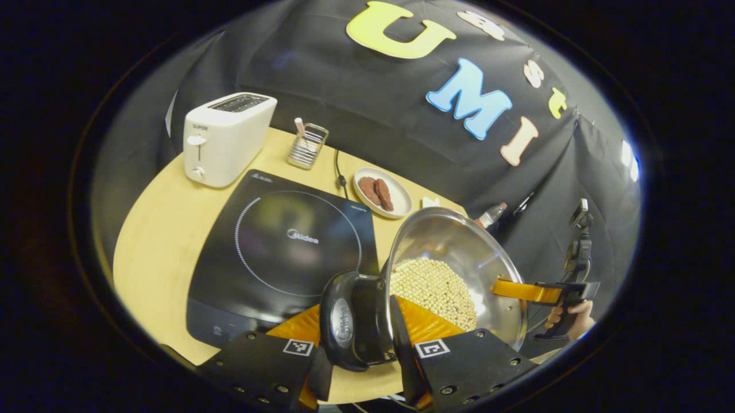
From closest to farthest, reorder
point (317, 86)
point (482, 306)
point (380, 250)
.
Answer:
point (482, 306) → point (380, 250) → point (317, 86)

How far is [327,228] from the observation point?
0.313 m

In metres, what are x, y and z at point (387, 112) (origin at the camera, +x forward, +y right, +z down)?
(0.577, 0.079, -0.406)

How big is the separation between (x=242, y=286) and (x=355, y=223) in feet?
0.793

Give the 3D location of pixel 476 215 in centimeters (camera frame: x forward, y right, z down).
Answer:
(102.8, 70.5, 3.6)

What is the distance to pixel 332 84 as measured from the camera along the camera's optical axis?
465mm

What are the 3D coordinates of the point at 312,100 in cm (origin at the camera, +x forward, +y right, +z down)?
(49.9, -18.1, -42.2)

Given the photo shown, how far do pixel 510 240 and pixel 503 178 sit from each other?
444 mm

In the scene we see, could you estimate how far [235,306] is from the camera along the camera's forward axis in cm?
14.4

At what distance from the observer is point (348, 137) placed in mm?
641

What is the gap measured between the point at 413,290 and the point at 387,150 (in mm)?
635

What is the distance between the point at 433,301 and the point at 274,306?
0.659ft

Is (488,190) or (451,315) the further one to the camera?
(488,190)

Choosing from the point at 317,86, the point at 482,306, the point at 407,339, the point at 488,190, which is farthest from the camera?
the point at 488,190

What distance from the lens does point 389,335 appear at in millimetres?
87

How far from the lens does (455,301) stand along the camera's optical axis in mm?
217

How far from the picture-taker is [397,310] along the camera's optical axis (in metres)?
0.108

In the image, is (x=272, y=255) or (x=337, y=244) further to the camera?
(x=337, y=244)

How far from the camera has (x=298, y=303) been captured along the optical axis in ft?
0.638

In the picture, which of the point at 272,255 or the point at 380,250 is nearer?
the point at 272,255

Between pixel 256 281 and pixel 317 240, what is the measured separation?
12.6 centimetres

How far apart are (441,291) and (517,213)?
1.166m

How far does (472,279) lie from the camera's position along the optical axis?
0.256 meters
